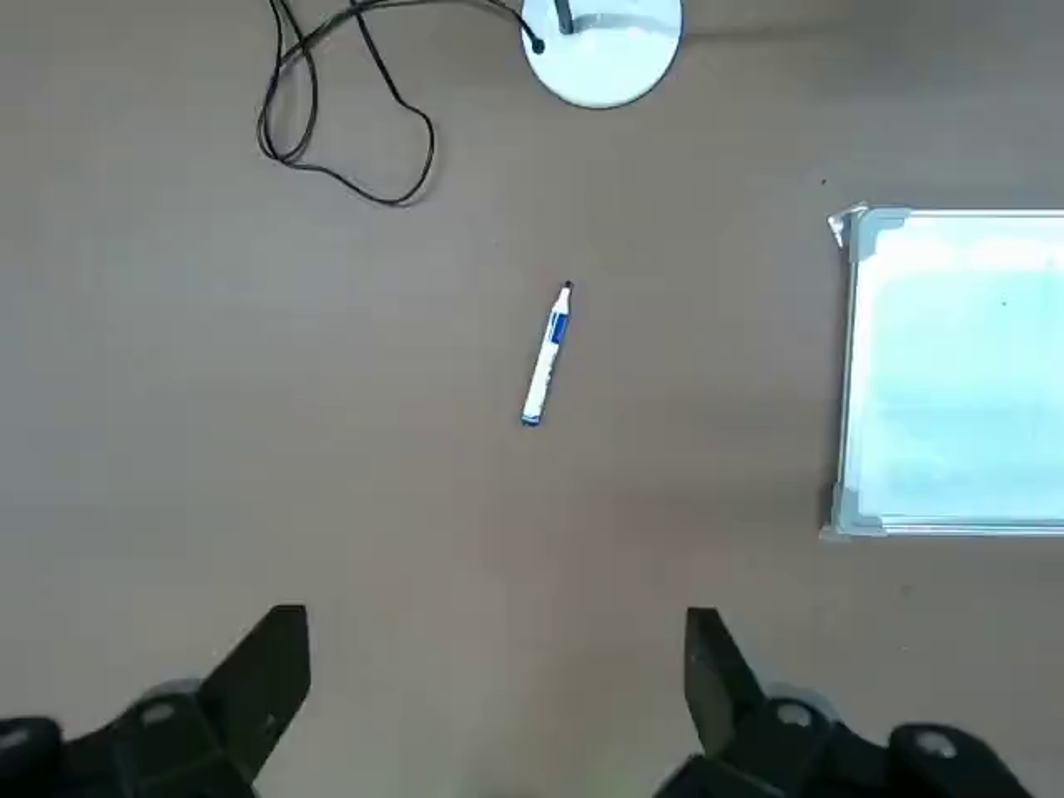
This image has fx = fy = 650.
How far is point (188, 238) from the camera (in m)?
0.604
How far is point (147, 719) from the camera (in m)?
0.095
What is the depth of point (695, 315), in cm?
59.2
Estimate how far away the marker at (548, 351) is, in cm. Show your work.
Real size ~ 13.6 cm
Edges: (529, 424), (568, 281)
Size in the image = sqrt((568 - 529)**2 + (424 - 281)**2) = 148 px
Depth = focal length * real size / size in the image = 650 * 13.6 / 148 = 59.7 cm
